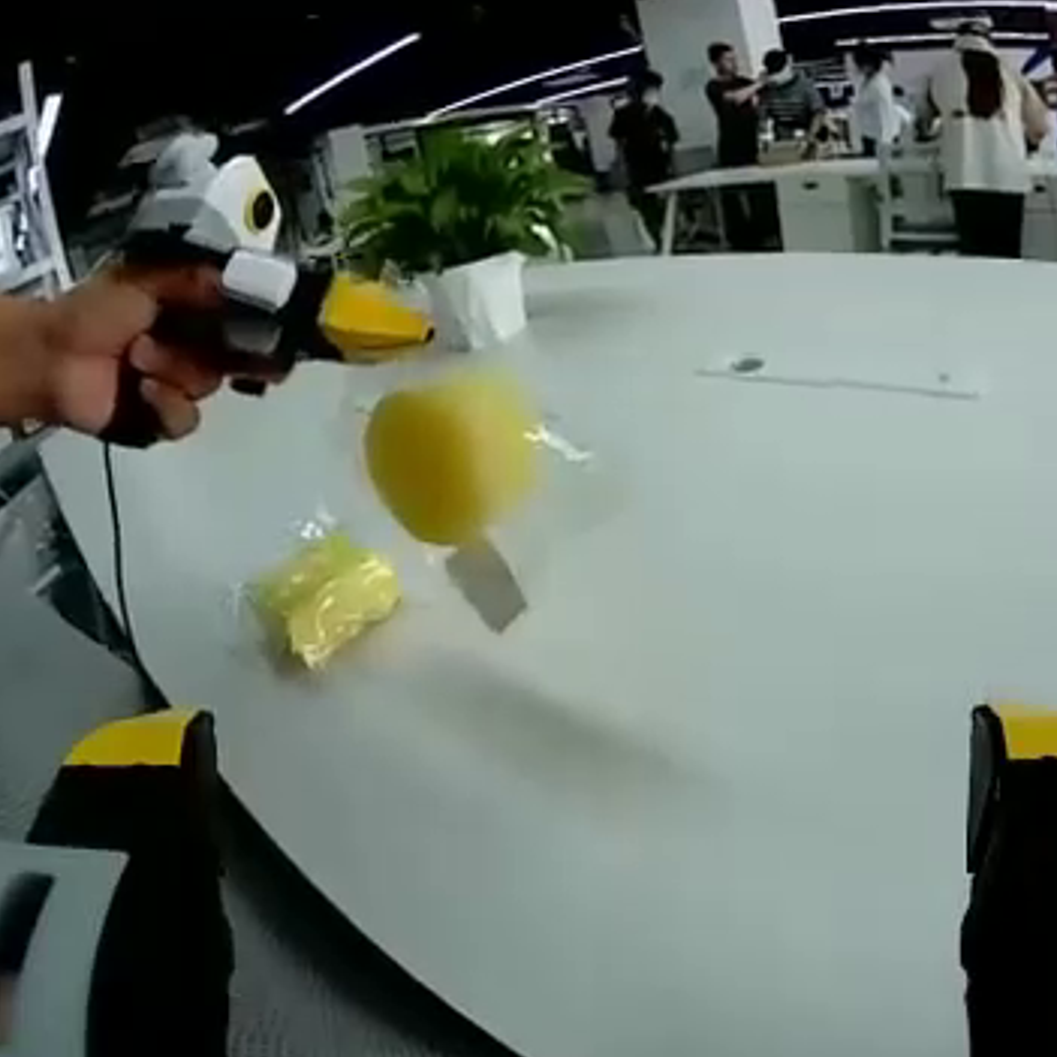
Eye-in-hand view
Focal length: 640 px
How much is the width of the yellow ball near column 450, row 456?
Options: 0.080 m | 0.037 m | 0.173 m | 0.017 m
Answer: 0.080 m
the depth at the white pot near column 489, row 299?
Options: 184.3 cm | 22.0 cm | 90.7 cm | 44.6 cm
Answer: 90.7 cm
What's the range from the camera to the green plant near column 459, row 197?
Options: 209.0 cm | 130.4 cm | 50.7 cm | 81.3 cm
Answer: 81.3 cm
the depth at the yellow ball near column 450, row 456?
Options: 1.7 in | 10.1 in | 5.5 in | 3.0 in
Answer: 10.1 in
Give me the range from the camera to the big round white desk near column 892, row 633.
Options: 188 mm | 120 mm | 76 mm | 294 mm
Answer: 294 mm
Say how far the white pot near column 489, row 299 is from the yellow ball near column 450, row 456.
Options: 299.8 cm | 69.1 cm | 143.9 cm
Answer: 69.1 cm
